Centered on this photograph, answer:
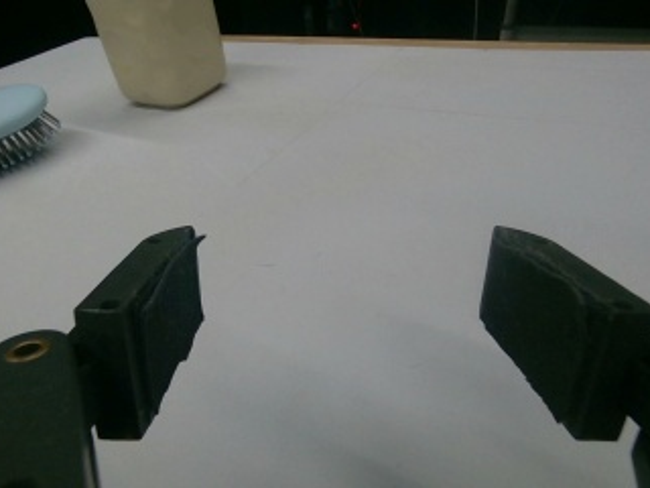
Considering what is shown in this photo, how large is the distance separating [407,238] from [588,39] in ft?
5.200

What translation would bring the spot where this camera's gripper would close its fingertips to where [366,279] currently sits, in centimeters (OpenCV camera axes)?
(1.4, 0.9, 7.8)

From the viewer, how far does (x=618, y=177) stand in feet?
0.762

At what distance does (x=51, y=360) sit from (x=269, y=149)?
0.818 feet

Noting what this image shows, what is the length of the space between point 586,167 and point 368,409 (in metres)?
0.186

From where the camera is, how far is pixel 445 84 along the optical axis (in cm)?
35.8

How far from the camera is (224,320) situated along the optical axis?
17.9cm

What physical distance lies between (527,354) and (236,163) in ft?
0.763

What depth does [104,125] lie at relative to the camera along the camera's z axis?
0.366 meters

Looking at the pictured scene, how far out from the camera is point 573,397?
0.076 meters

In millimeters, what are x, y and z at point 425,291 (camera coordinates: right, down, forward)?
(41, 19, 182)

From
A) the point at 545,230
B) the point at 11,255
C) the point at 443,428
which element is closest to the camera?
the point at 443,428

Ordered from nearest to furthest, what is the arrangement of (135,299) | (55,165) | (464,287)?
1. (135,299)
2. (464,287)
3. (55,165)

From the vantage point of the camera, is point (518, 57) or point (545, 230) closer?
point (545, 230)

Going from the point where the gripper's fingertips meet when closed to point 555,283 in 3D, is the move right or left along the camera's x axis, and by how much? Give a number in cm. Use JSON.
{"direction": "right", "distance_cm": 3.6}

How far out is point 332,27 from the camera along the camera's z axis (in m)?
1.930

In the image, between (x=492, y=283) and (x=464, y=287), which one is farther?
(x=464, y=287)

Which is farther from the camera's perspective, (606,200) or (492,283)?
(606,200)

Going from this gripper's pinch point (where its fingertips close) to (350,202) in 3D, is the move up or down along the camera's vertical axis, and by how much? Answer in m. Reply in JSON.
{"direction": "up", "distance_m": 0.029}

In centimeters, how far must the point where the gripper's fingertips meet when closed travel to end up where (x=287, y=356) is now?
6.4

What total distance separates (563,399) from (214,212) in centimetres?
20.0

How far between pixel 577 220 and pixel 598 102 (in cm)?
14.4

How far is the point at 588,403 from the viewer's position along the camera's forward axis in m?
0.074

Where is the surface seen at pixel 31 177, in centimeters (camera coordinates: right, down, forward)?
(-20.6, -4.6, 29.9)

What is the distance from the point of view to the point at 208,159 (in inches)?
11.61

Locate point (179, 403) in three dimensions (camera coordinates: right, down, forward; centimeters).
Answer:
(-5.1, 5.5, 15.1)

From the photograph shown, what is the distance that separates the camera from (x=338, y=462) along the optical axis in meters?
0.131
